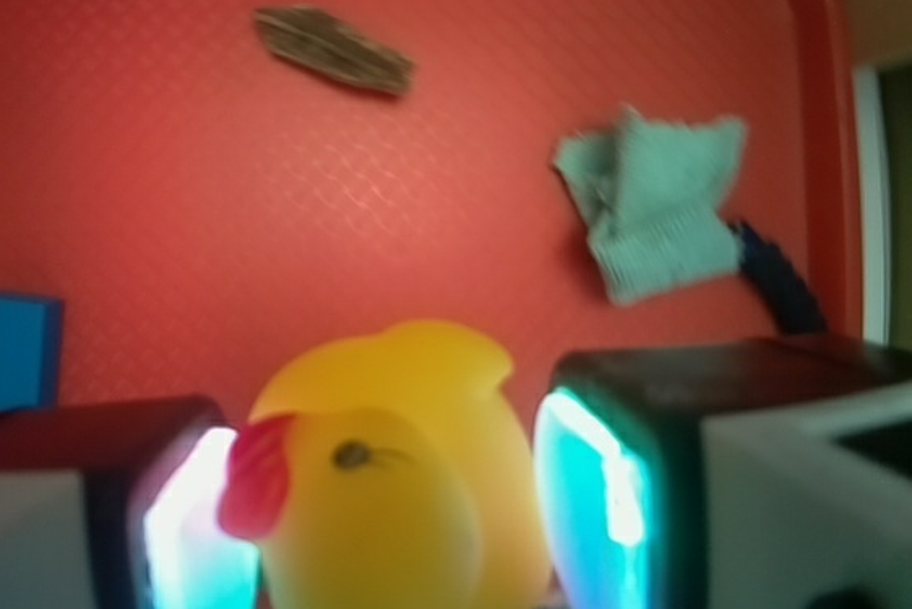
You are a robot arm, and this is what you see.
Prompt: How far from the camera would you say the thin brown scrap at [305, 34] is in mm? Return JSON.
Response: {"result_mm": 208}

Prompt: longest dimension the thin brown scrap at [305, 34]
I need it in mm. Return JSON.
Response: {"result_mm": 65}

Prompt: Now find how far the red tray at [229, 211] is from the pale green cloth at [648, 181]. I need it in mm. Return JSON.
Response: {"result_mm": 163}

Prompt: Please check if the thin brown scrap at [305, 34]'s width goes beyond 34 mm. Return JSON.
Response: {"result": false}

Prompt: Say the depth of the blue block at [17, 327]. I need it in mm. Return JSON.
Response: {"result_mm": 199}

